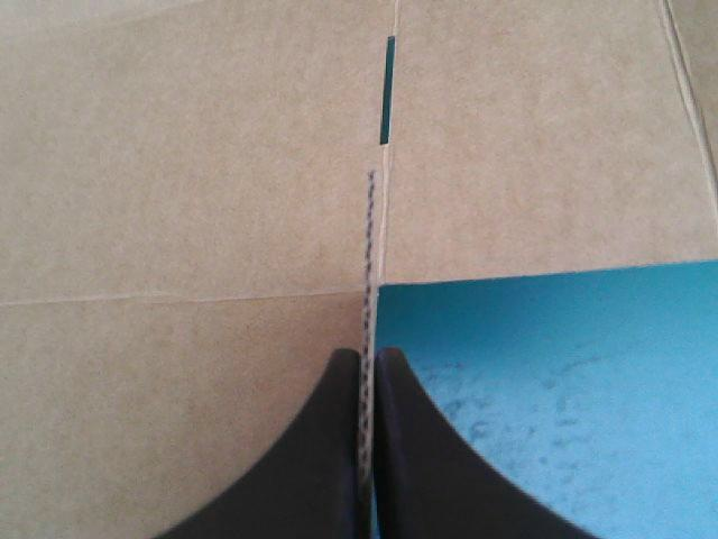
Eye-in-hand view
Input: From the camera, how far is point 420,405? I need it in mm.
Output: About 93 mm.
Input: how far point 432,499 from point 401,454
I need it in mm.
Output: About 13 mm.
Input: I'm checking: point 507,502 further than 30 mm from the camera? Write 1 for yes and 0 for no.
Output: 1
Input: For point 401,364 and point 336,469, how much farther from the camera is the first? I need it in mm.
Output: About 36 mm.
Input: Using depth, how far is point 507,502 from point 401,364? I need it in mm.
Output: About 45 mm.
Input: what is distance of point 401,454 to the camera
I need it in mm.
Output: About 80 mm.
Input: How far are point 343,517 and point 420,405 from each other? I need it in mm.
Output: About 32 mm.
